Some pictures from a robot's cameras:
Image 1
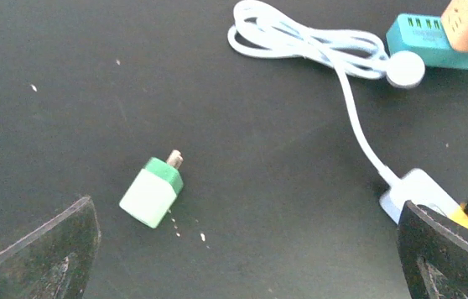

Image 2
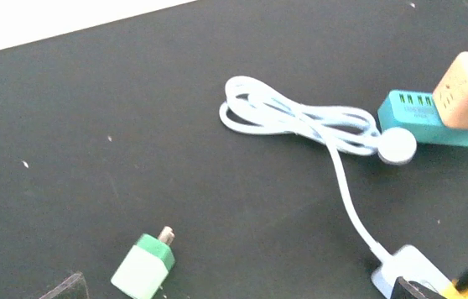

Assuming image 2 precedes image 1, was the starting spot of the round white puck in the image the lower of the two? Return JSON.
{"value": "yes"}
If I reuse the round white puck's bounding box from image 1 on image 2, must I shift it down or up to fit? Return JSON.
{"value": "down"}
